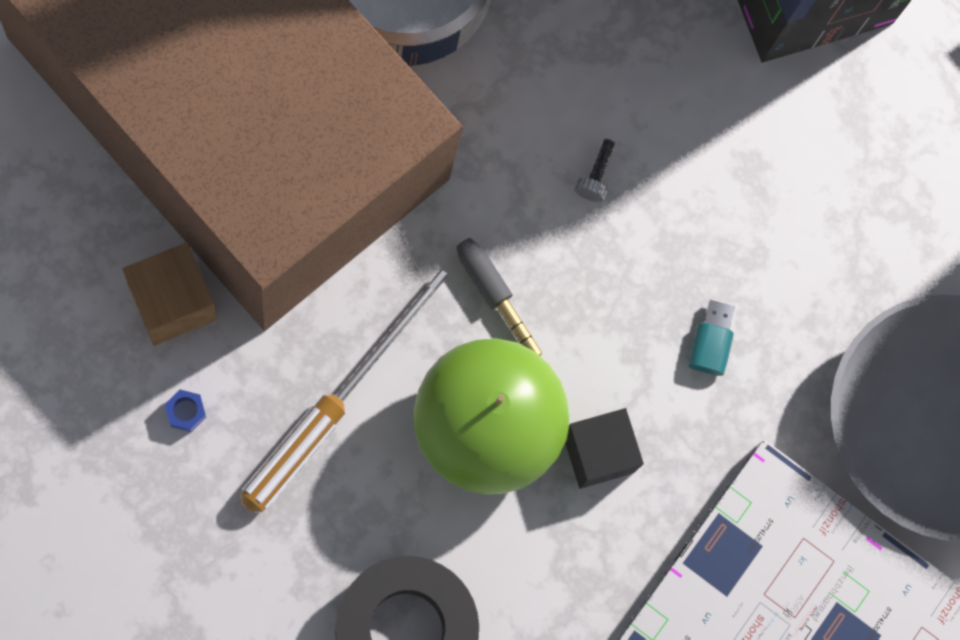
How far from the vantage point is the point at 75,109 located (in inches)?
34.29

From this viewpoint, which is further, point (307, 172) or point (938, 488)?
point (938, 488)

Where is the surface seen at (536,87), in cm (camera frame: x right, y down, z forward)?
(2.6, -10.8, 90.9)

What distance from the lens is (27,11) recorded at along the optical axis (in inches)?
32.09

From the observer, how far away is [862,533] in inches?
33.79

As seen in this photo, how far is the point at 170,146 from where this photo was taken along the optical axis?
807mm

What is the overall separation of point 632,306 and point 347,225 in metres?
0.149

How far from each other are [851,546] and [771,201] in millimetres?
165

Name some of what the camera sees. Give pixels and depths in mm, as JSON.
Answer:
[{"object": "nut", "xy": [180, 398], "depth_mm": 853}, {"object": "plug", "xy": [713, 339], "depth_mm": 878}]

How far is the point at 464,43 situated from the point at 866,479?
27.1cm

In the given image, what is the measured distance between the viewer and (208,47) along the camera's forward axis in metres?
0.819

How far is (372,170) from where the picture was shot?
813 mm

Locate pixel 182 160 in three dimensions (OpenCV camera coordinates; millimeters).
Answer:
(-123, -66, 806)

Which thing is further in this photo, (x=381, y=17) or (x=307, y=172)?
(x=381, y=17)

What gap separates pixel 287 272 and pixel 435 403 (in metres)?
0.083

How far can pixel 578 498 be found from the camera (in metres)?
0.866

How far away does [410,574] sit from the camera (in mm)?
833
